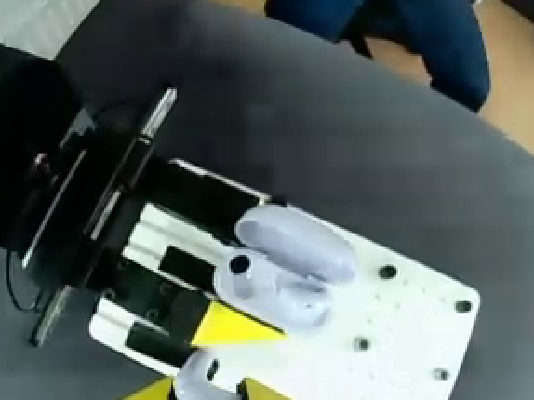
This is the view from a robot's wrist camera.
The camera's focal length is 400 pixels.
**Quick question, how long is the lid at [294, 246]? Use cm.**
4.7 centimetres

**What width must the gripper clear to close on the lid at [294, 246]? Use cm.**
2.1 centimetres

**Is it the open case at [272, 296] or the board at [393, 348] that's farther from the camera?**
the board

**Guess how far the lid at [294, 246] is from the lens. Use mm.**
140 millimetres

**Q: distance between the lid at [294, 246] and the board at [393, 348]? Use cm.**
20.2 centimetres

